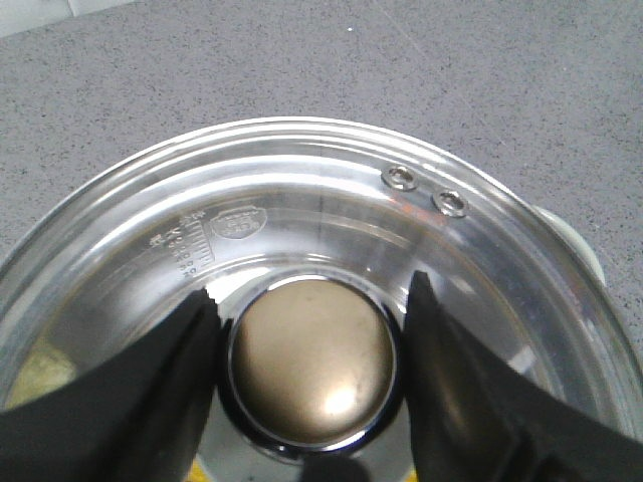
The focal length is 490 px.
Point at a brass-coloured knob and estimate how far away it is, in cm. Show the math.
Position in the image: (312, 363)
Endpoints: (237, 394), (390, 332)
Size in pixels = sqrt((390 - 237)^2 + (394 - 332)^2) = 165 px
True size: about 3.5 cm
Depth = focal length * true size / size in pixels = 490 * 3.5 / 165 = 10.4 cm
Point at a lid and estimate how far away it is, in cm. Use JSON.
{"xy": [302, 185], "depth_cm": 16.2}
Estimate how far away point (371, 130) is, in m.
0.168
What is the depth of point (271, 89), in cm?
44.5
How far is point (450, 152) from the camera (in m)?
0.415
